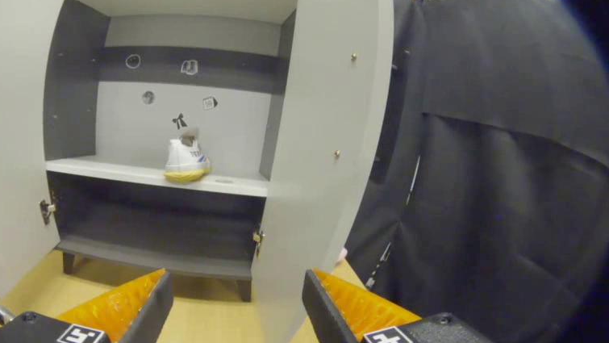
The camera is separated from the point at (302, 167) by 324 mm.
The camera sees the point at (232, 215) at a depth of 733 mm.
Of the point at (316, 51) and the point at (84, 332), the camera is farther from the point at (316, 51).
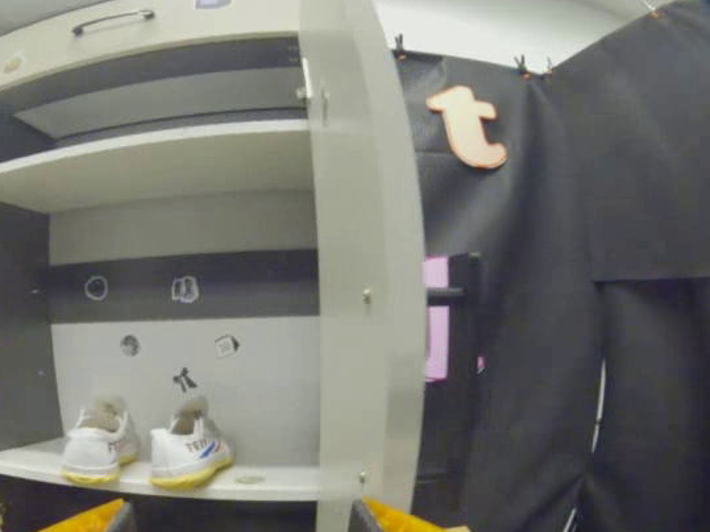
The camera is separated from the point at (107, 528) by 91 mm.
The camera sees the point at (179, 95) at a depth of 589 mm.
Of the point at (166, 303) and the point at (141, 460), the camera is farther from the point at (166, 303).
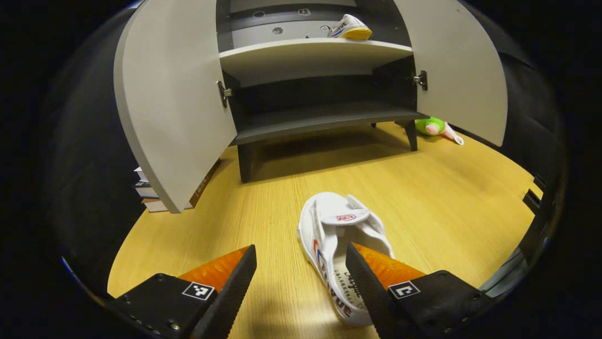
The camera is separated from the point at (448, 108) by 252 mm.
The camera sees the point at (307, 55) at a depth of 337 mm.
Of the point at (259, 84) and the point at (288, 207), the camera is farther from the point at (259, 84).
